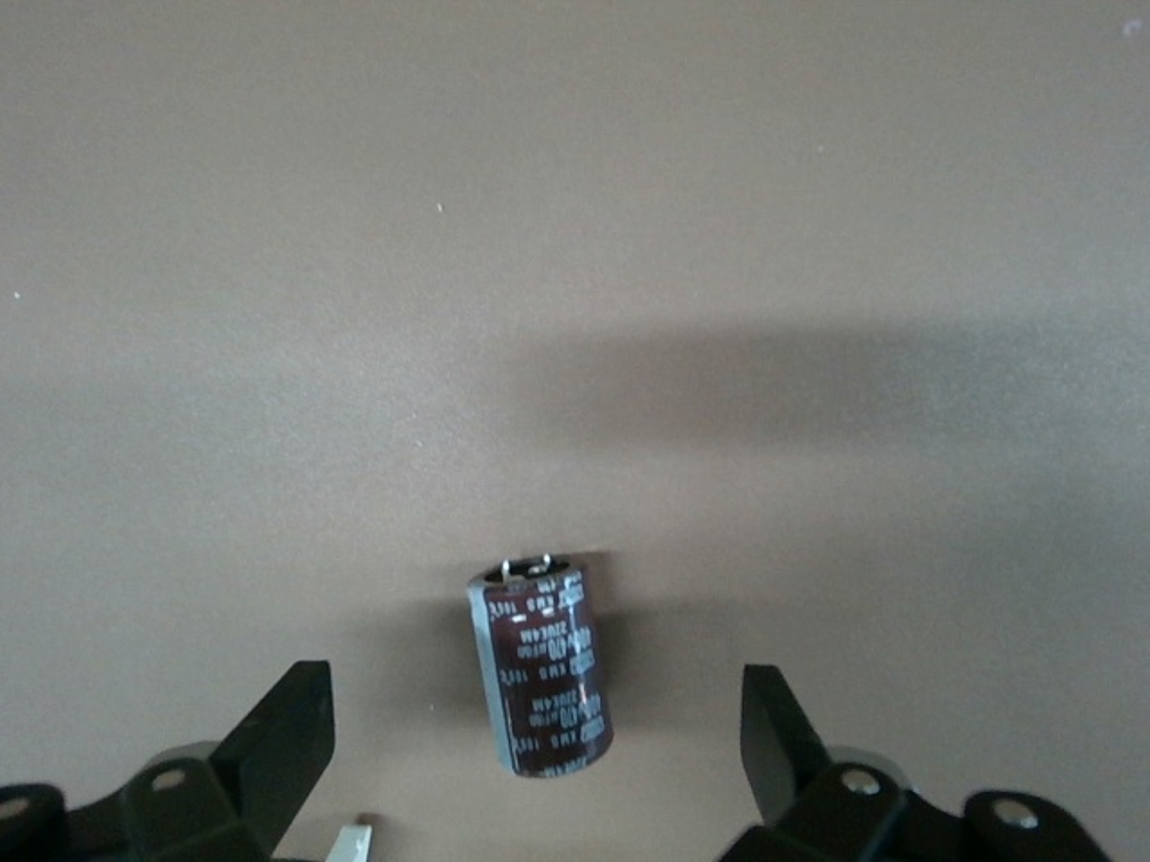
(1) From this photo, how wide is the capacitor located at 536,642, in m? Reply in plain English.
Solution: The real width of the capacitor located at 536,642 is roughly 0.027m.
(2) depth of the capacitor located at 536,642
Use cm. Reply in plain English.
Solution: The distance from the camera to the capacitor located at 536,642 is 15.9cm.
